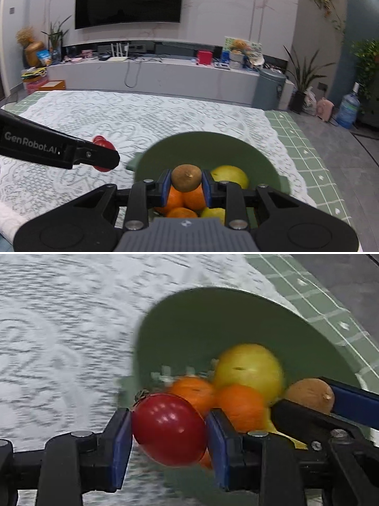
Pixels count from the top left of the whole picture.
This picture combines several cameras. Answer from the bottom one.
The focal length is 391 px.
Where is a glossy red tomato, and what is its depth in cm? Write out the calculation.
Position in the image: (169, 435)
Opposite edges: (169, 393), (169, 466)
Size in pixels = 466 − 393 = 73 px
Actual size ≈ 2.8 cm
Depth = focal length × actual size / size in pixels = 391 × 2.8 / 73 = 15.0 cm
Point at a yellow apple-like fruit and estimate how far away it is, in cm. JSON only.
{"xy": [250, 372], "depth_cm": 30.7}
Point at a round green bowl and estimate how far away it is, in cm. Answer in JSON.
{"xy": [224, 317], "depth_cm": 34.3}
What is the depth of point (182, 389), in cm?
29.8
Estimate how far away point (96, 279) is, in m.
0.424
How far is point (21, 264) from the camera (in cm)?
40.4
